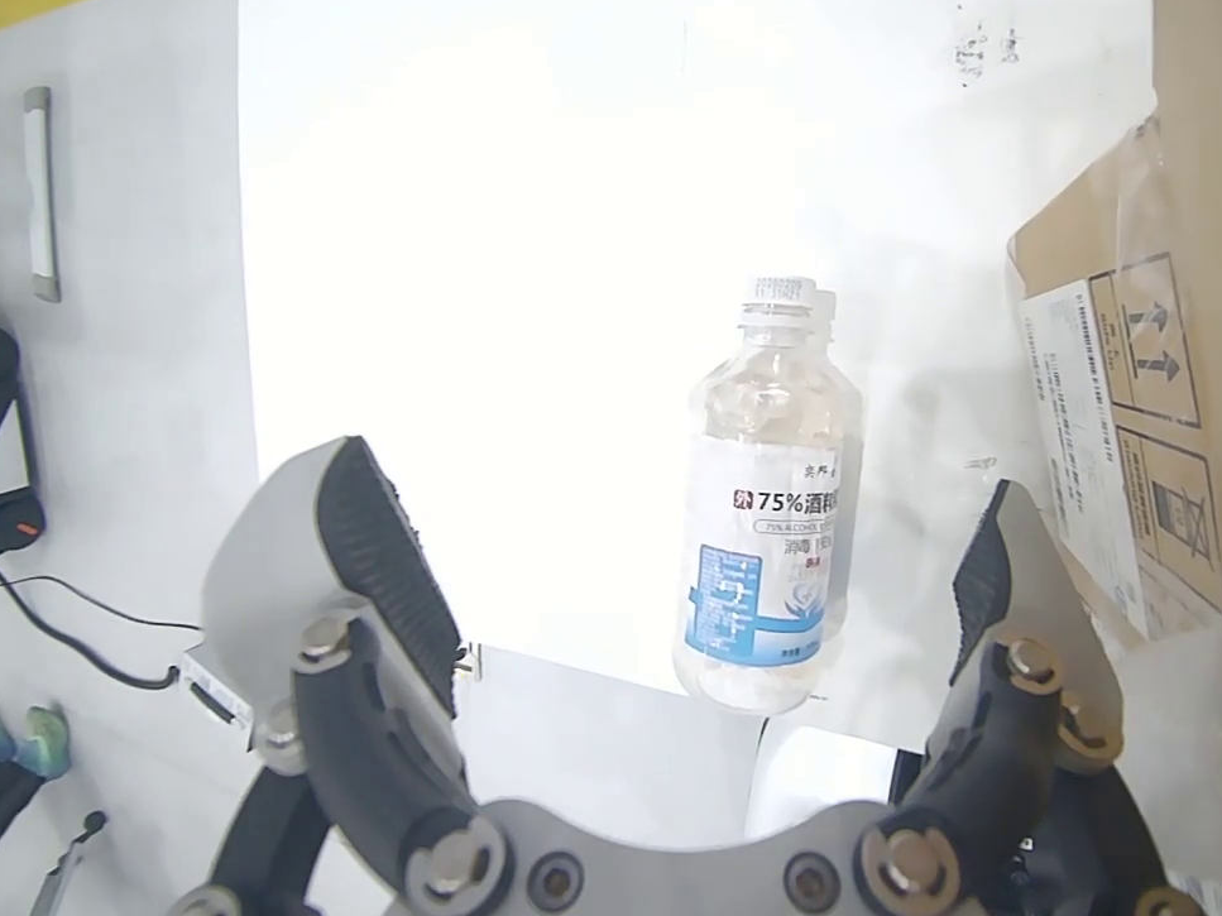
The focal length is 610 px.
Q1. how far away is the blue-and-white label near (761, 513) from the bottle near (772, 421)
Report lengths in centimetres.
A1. Somewhere around 3.5 cm.

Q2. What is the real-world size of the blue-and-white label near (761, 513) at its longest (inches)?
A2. My estimate is 3.5 in.

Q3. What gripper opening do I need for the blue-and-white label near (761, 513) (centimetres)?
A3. Something like 5.7 cm.

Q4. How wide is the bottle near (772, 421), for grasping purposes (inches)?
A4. About 2.3 in across.

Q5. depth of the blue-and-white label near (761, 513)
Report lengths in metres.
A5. Close to 0.230 m.

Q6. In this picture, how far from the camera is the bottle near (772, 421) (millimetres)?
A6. That's 230 mm.

